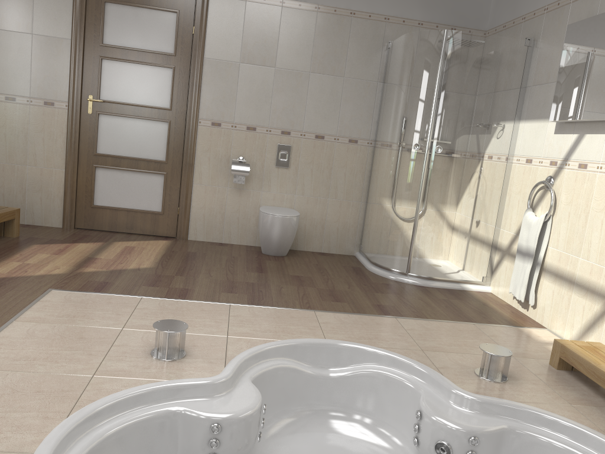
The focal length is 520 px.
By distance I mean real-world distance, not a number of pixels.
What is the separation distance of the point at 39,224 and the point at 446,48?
362cm

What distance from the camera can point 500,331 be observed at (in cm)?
316

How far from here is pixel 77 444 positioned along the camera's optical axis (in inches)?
65.5

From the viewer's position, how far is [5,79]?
4278 millimetres

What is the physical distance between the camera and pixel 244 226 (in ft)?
15.4

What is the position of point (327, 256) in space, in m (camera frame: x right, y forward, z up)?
(0.22, 4.69, -0.26)

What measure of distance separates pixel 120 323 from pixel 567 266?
8.51 feet

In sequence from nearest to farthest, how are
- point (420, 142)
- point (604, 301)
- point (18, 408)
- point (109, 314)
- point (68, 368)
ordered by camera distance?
point (18, 408), point (68, 368), point (109, 314), point (604, 301), point (420, 142)

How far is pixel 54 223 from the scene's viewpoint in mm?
4516

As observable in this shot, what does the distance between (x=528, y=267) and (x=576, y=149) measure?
804 millimetres

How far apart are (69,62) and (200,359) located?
316 cm

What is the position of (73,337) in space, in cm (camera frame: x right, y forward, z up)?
(-102, 234, -49)

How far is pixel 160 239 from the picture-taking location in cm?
457

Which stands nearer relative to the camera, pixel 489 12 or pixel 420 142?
pixel 420 142

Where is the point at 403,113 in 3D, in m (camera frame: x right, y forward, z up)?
(0.79, 4.06, 0.88)

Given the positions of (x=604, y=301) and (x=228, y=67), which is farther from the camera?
(x=228, y=67)

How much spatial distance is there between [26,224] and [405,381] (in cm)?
357

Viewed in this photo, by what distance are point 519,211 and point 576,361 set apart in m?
1.51

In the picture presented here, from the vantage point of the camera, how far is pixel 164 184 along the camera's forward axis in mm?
4572

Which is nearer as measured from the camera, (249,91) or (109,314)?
(109,314)

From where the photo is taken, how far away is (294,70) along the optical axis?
452 centimetres

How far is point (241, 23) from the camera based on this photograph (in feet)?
14.4

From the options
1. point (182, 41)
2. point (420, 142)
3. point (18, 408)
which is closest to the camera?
point (18, 408)
